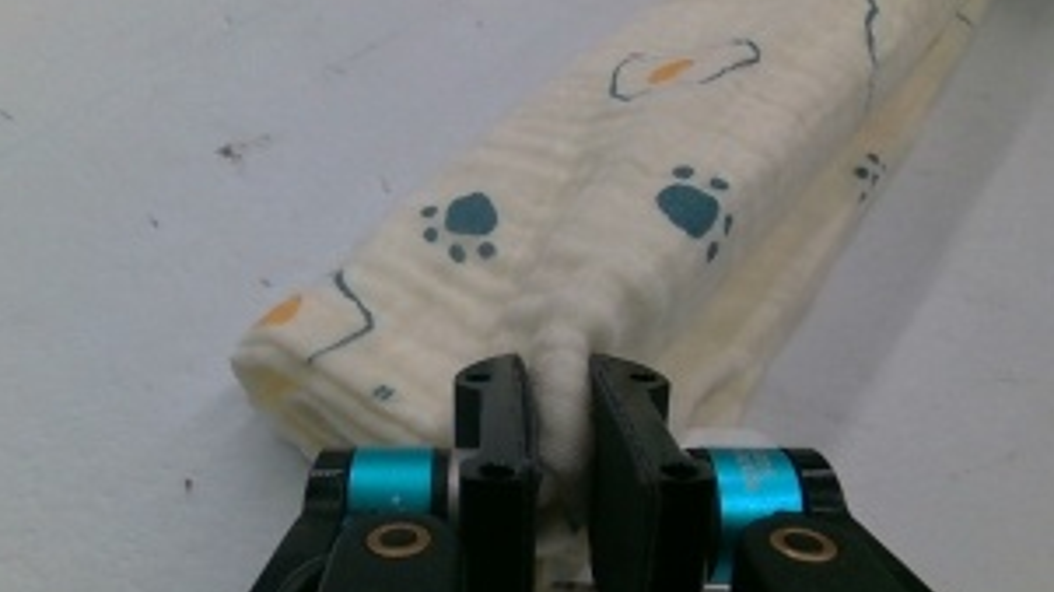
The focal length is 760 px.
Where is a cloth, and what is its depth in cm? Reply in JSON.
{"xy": [635, 222], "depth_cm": 12.2}
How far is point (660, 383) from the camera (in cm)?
9.5
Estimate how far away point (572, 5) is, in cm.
22.9
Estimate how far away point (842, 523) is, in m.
0.074
